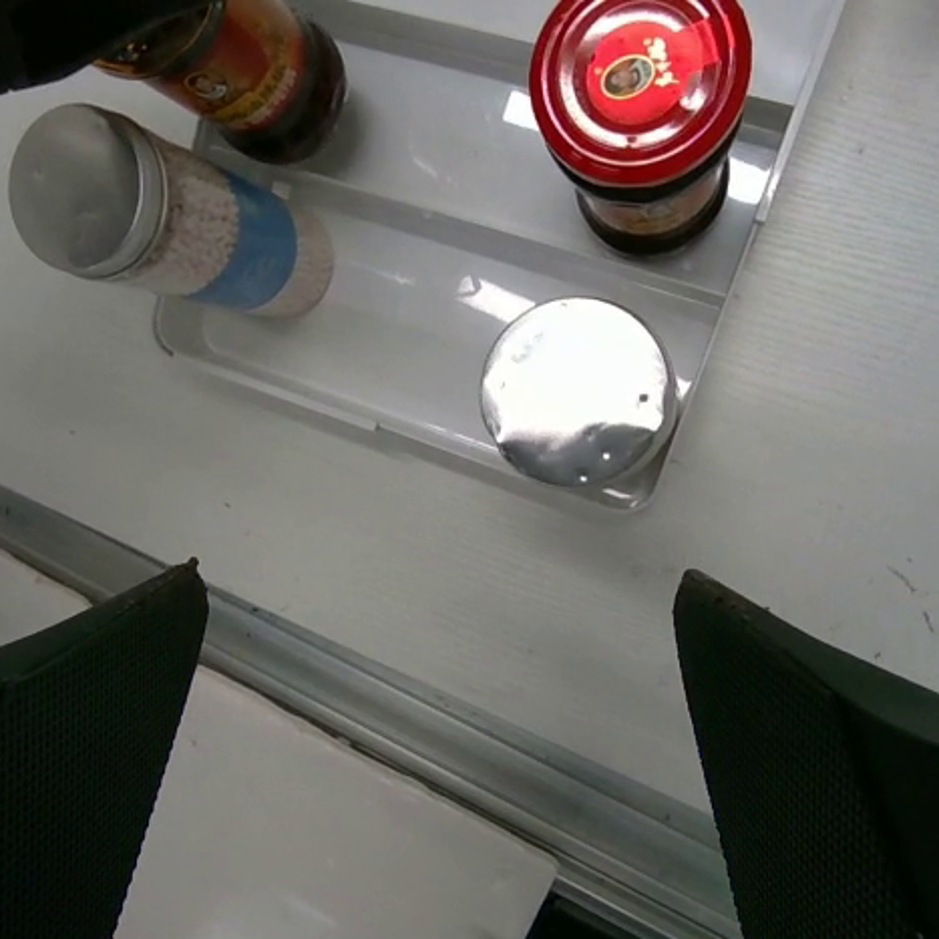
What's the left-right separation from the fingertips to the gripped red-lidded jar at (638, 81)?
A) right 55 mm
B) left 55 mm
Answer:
A)
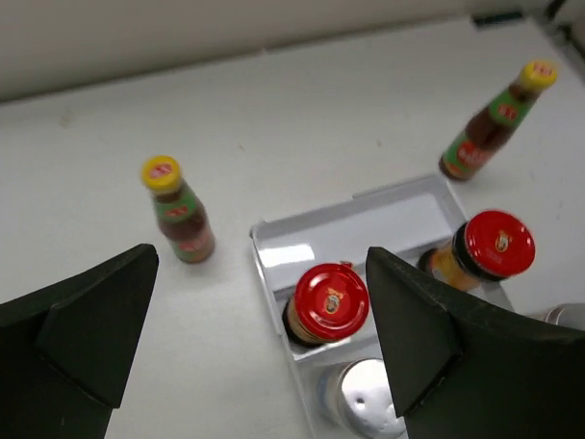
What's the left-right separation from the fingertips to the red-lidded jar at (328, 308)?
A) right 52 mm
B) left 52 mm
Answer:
A)
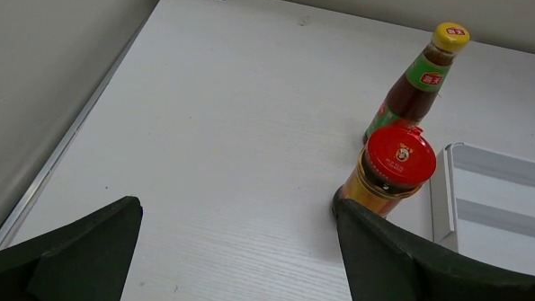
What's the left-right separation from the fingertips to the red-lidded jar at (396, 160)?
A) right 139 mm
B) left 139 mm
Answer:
A)
